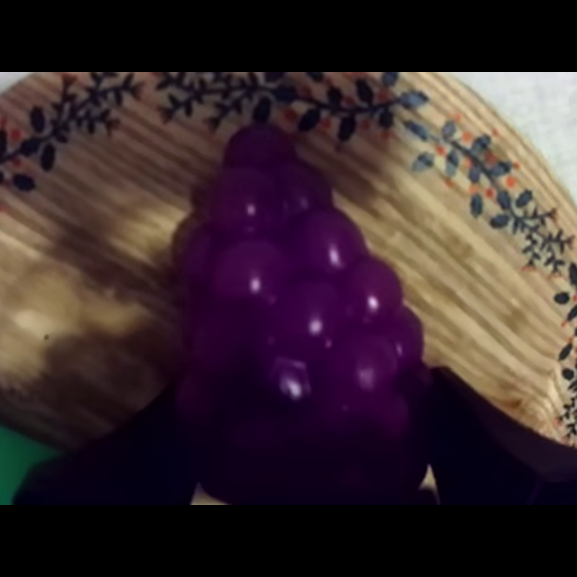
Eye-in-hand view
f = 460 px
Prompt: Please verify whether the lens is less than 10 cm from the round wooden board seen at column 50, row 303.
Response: No

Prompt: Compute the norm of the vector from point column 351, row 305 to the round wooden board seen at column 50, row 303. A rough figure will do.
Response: Around 10 cm

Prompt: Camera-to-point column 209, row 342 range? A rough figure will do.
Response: Around 10 cm

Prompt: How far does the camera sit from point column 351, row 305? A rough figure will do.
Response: Around 10 cm

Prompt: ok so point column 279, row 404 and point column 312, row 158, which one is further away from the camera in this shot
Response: Point column 312, row 158

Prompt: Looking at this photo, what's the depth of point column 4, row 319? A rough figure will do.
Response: Around 13 cm

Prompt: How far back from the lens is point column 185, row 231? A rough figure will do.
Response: Around 14 cm

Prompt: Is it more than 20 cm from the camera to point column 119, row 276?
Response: No

